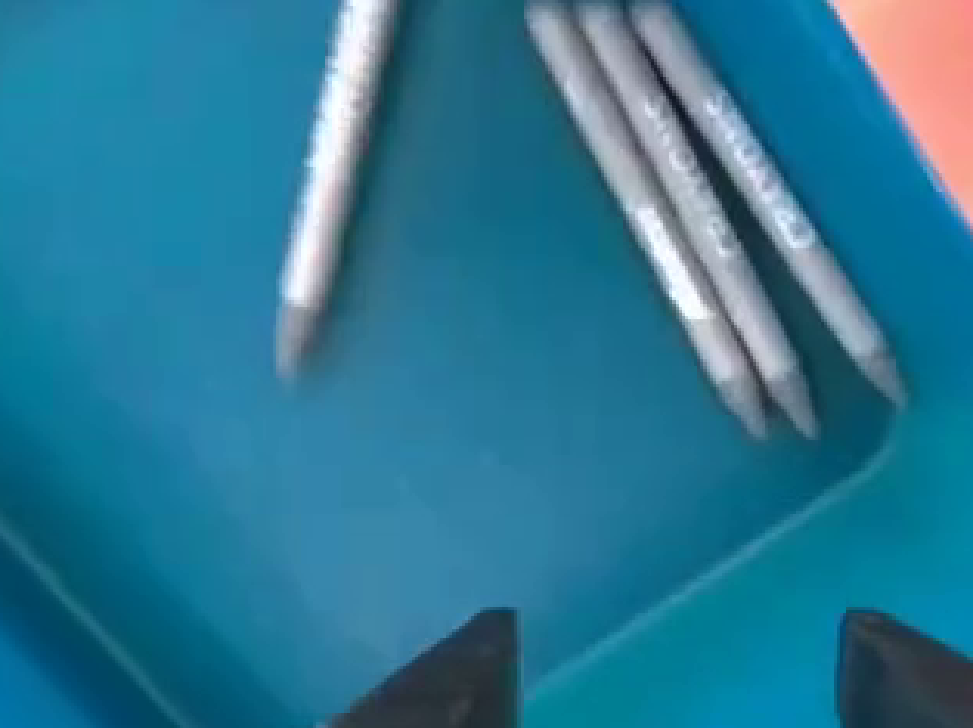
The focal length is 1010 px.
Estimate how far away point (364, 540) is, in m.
0.209
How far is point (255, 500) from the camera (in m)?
0.207
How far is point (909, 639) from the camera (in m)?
0.098
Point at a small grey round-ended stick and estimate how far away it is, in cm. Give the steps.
Pixel: (553, 29)
Edge pixels: (537, 0), (761, 435)
Size in the image = √((761 − 537)² + (435 − 0)²) = 489 px
Physical size ≈ 9.0 cm
Depth = focal length × physical size / size in the image = 1010 × 9.0 / 489 = 18.6 cm
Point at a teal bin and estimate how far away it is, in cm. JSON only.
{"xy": [23, 559], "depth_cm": 20.9}
